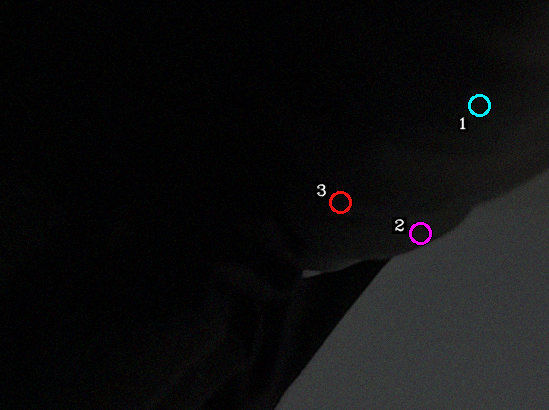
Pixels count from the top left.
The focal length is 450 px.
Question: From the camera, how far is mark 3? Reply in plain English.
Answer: 0.093 meters or so.

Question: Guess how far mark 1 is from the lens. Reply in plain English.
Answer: 0.082 meters or so.

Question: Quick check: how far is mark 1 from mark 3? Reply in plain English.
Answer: I'd say 0.028 meters.

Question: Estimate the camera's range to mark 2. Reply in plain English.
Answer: The depth is 0.100 meters.

